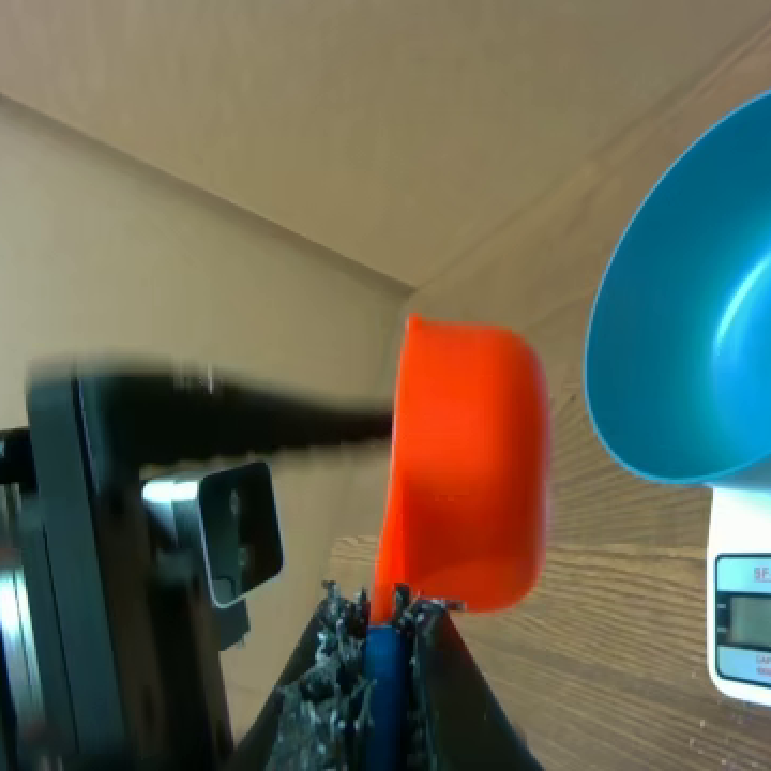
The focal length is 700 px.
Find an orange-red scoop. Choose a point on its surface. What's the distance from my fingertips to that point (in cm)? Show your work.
Where the fingertips would meet: pixel (401, 637), depth ≈ 9.5 cm
Orange-red scoop: pixel (463, 532), depth ≈ 12.2 cm
Ahead = object depth - fingertip depth = 12.2 - 9.5 = 2.7 cm
Right of the fingertips ≈ 1.1 cm
Down from the fingertips ≈ -0.9 cm
Straight-line distance = √(ahead² + right² + down²) = √(2.7² + 1.1² + (-0.9)²) = 3.1 cm
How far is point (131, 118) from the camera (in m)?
0.818
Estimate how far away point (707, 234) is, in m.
0.339
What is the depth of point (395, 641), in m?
0.076
